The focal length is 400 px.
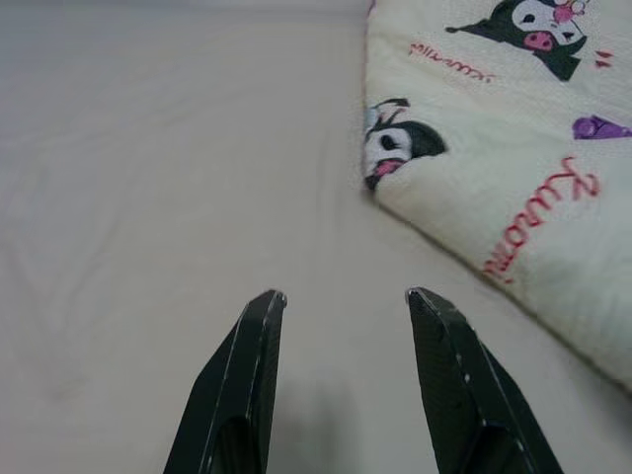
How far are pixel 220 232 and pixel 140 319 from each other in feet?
0.421

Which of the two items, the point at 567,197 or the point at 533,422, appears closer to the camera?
the point at 533,422

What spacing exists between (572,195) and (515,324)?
13.4 cm

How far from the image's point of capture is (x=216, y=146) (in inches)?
22.32

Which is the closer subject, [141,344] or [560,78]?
[141,344]

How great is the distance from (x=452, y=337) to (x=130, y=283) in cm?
41.2

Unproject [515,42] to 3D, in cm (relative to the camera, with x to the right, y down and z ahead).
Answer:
(31.8, -31.0, 62.4)

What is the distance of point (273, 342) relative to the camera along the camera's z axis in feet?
0.294

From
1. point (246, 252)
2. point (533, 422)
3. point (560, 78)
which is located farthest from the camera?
point (560, 78)

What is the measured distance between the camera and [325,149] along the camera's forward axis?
0.555m

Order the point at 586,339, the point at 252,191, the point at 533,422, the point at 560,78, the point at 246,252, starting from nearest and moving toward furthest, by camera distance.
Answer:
the point at 533,422
the point at 586,339
the point at 246,252
the point at 252,191
the point at 560,78

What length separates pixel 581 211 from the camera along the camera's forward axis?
355mm

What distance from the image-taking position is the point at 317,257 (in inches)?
17.49

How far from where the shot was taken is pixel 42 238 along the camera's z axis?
466mm

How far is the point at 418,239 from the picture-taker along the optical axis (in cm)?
45.6

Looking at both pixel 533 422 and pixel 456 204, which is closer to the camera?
pixel 533 422

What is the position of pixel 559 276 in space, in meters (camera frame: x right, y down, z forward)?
(0.219, 0.033, 0.355)

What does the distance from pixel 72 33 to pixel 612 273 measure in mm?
997

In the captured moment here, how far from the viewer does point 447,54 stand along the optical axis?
61.1cm

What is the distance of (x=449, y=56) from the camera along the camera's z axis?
1.989 feet

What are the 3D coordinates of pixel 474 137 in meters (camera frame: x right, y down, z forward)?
(0.188, -0.120, 0.470)

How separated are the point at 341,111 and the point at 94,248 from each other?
0.390 meters

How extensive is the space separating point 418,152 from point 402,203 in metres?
0.067
